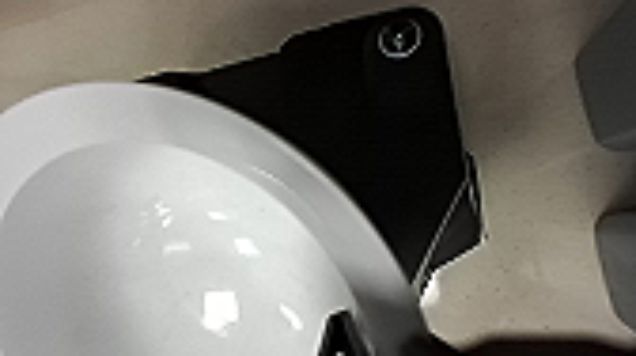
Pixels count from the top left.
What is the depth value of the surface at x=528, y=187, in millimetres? 617 millimetres
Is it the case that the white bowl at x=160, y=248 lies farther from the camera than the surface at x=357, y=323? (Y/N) Y
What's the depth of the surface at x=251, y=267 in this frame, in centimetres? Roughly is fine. 17 centimetres
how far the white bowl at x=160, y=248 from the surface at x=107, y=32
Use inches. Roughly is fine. 44 inches
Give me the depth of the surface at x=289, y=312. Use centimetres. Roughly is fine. 17 centimetres
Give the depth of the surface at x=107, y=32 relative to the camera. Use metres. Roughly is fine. 1.01 metres
